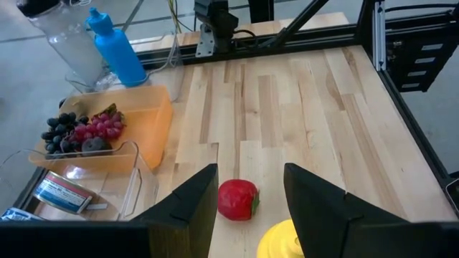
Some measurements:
* **jaw tip to the red strawberry distance:** 24.9 cm
